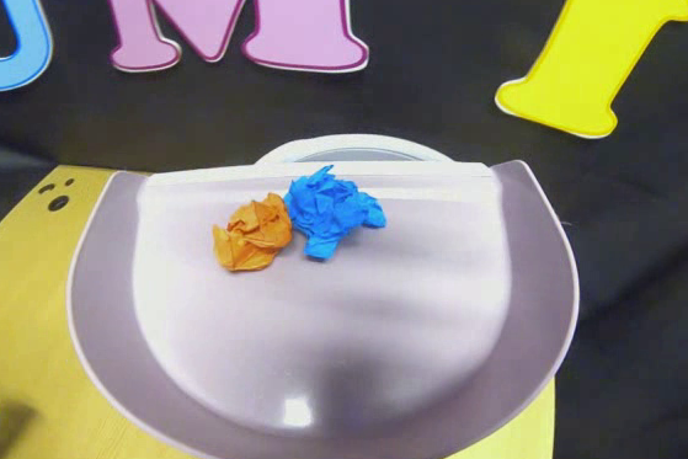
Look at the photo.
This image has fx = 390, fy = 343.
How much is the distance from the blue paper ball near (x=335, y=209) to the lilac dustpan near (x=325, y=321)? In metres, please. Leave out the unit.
0.054

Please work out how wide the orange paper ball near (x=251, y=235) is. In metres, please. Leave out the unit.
0.038

